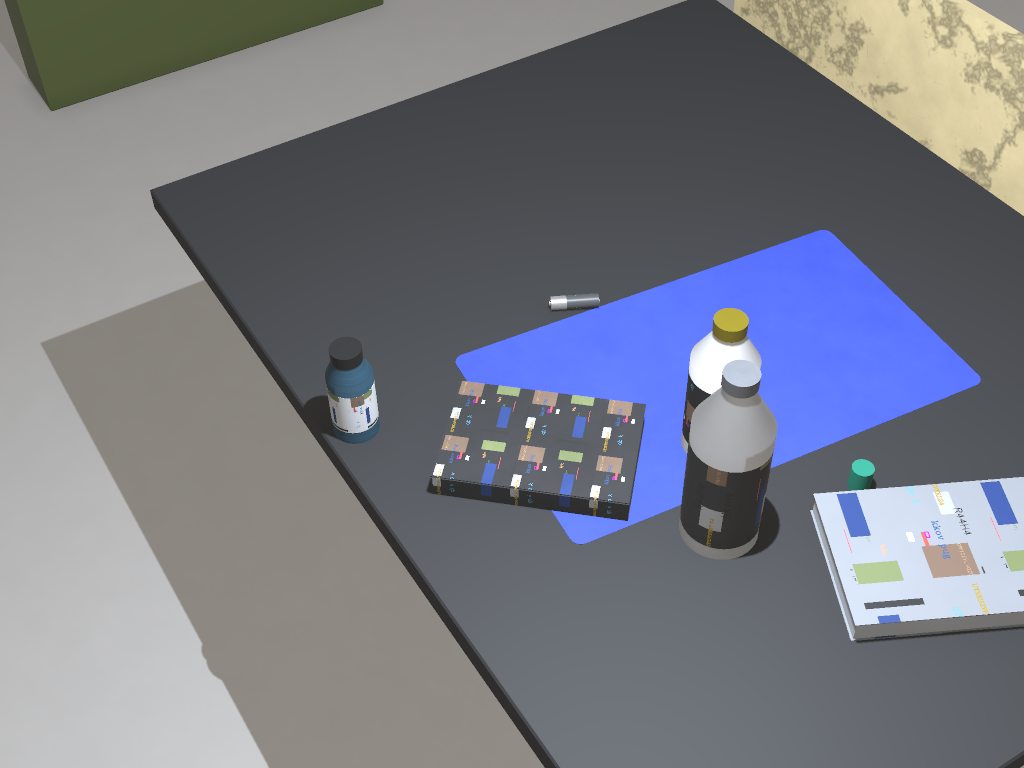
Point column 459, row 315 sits one hundred thirty-nine centimetres from the camera.
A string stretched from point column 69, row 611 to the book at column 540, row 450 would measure ninety-eight centimetres.
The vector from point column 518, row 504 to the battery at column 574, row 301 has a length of twenty-seven centimetres.
